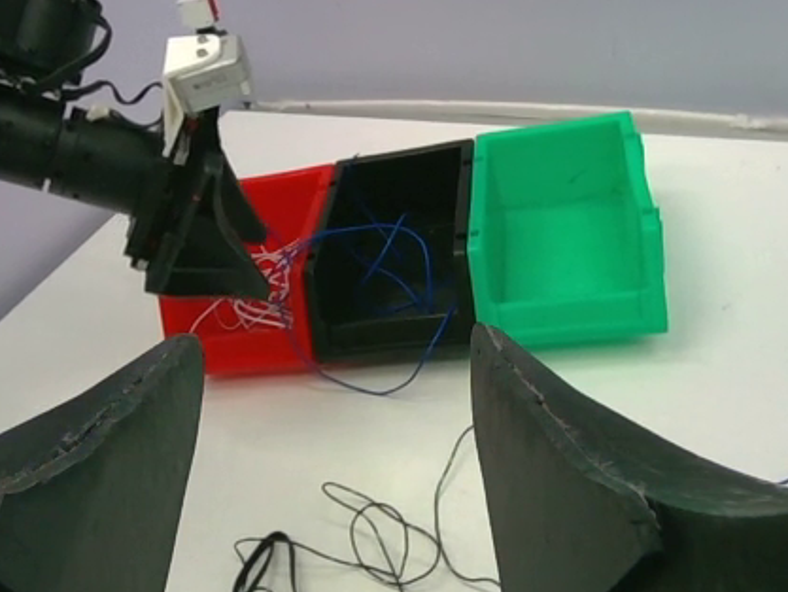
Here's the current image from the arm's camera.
(1) The green bin at pixel (565, 246) sits toward which compass direction, east or west, if this photo was taken with the camera level and looking north?
Solution: east
(2) Starting from the centre of the picture, which direction leads away from the green bin at pixel (565, 246), right or left?
Solution: left
